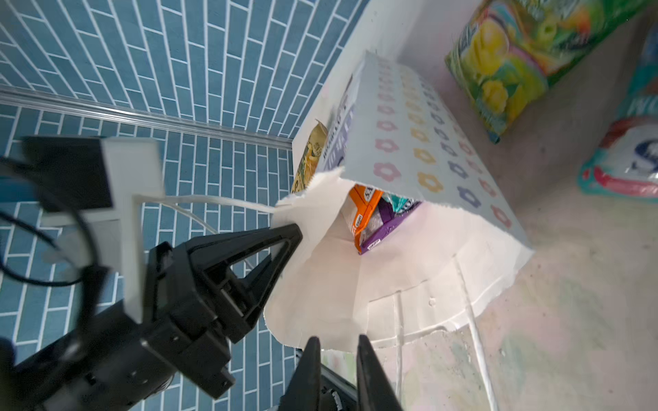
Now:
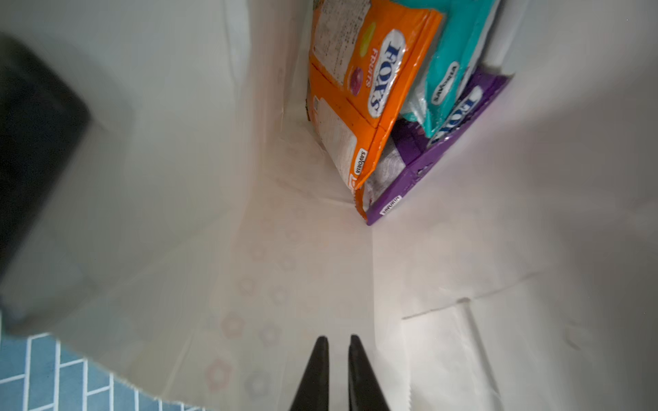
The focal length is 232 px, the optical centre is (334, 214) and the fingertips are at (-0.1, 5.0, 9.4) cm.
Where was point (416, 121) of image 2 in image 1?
[389, 202]
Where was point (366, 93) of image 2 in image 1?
[363, 188]
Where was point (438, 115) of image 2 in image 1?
[399, 202]
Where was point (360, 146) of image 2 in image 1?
[358, 212]
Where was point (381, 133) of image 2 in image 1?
[370, 208]
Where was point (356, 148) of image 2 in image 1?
[356, 213]
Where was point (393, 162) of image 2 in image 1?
[377, 220]
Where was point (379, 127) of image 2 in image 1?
[369, 205]
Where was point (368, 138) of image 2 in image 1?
[363, 210]
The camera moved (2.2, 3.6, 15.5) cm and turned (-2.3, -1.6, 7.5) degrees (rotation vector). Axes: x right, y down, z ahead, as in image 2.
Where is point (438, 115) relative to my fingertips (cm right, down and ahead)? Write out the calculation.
Same point in image 1: (399, 202)
Lens distortion: small, but non-square pixels can throw off triangulation
Depth by eye ≈ 14.7 cm
Right of the camera ≈ 6.6 cm
Down from the camera ≈ -5.9 cm
Offset = (right, down, depth) - fingertips = (6.6, -5.9, 14.7) - (-0.1, 5.0, 9.4) = (6.7, -10.9, 5.3) cm
Would the fingertips close on that exact spot? no
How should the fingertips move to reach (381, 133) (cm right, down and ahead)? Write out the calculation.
Same point in image 1: (370, 208)
Lens distortion: small, but non-square pixels can throw off triangulation
Depth by eye ≈ 15.3 cm
Right of the camera ≈ 3.1 cm
Down from the camera ≈ -5.0 cm
Offset = (right, down, depth) - fingertips = (3.1, -5.0, 15.3) - (-0.1, 5.0, 9.4) = (3.2, -10.0, 5.9) cm
Would the fingertips close on that exact spot? no
